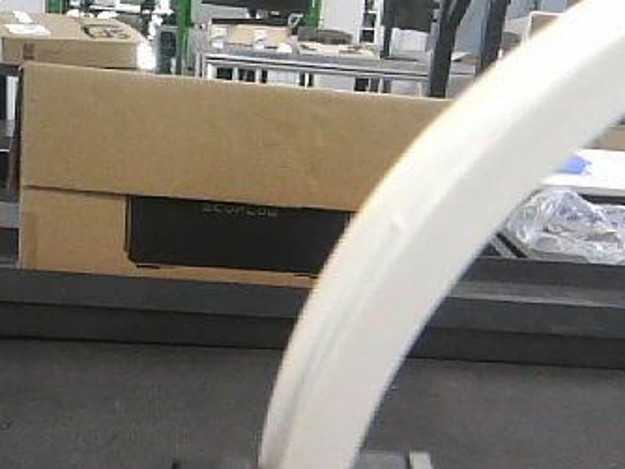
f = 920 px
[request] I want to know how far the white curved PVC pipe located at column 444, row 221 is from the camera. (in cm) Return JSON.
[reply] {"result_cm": 8.1}
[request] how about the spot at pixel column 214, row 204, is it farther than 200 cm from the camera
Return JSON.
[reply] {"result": false}
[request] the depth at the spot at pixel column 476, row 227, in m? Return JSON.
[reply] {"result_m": 0.083}
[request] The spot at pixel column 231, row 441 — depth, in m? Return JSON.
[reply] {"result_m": 0.801}
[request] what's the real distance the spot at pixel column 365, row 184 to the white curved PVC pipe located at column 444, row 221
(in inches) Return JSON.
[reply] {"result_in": 35.7}
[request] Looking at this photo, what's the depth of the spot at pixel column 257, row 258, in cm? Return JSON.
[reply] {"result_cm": 99.3}
